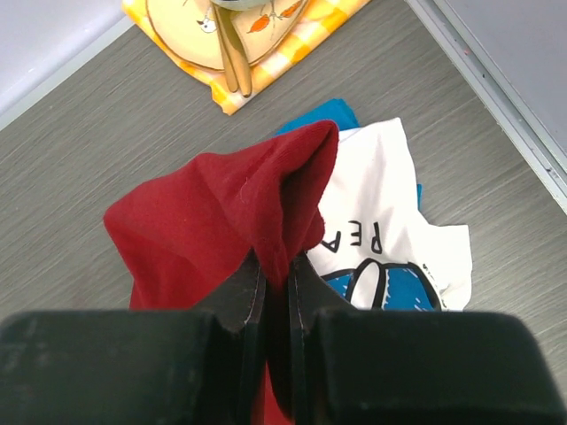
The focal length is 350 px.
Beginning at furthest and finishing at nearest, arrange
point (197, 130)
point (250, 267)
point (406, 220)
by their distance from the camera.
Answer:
point (197, 130)
point (406, 220)
point (250, 267)

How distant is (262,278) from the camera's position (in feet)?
0.337

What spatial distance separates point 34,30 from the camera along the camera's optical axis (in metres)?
0.423

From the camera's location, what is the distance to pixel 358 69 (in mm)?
385

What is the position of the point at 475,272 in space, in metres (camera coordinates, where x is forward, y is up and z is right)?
(0.346, -0.061, 0.191)

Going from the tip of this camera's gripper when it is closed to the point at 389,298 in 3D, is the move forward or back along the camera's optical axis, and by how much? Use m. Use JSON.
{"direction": "forward", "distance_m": 0.157}

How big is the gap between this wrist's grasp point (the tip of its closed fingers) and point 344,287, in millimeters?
200

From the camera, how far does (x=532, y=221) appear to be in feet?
1.110

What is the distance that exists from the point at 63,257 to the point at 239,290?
0.453 meters

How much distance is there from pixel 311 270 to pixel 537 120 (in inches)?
14.01

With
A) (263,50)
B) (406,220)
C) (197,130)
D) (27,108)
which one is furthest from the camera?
(27,108)

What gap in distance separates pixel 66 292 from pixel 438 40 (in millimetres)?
539

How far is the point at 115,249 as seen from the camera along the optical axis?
433 millimetres

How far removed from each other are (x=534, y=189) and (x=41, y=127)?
601mm

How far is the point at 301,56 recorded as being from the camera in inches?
15.25

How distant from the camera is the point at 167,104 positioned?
0.430 metres

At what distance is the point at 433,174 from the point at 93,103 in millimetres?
431

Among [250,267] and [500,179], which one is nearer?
[250,267]

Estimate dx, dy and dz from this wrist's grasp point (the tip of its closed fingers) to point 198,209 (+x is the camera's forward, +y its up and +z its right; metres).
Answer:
(0.013, 0.019, -0.038)

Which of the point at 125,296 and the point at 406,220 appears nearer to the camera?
the point at 406,220

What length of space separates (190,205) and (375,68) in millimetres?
302

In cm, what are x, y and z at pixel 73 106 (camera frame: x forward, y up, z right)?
(46.0, 14.1, -28.4)

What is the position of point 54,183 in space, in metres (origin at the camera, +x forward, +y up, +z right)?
(0.458, 0.038, -0.307)

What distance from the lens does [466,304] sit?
1.134 ft

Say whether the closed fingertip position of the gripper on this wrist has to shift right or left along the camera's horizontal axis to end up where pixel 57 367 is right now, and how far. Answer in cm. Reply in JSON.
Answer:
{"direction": "left", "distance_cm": 1.8}

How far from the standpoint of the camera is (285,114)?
0.398 metres

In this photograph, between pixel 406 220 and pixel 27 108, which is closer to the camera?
pixel 406 220
